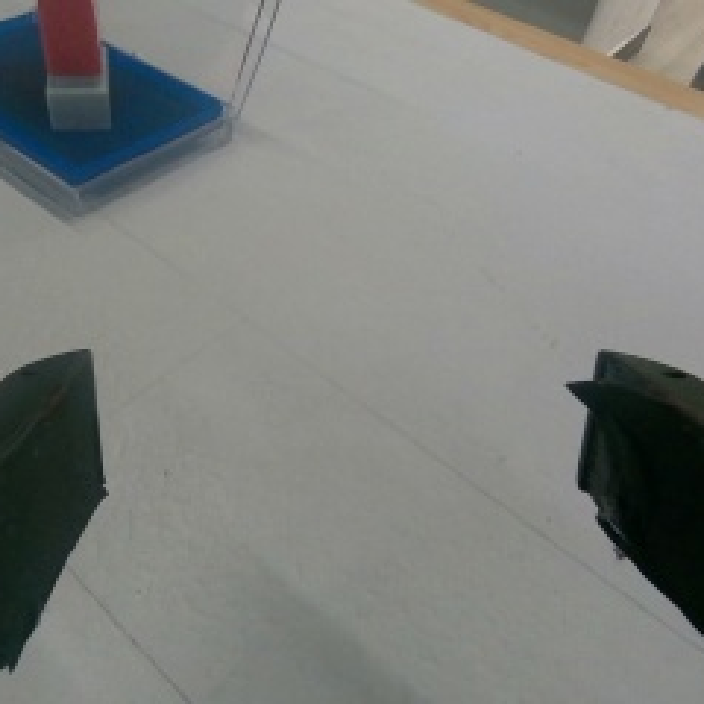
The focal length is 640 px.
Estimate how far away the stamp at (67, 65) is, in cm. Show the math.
True size ~ 2.4 cm
Endpoints: (45, 68), (107, 62)
Apparent size = sqrt((107 - 45)**2 + (68 - 62)**2) = 62 px
Depth = focal length * true size / apparent size = 640 * 2.4 / 62 = 24.8 cm
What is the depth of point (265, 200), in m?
0.263
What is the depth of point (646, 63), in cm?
204.4
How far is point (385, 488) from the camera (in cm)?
18.0
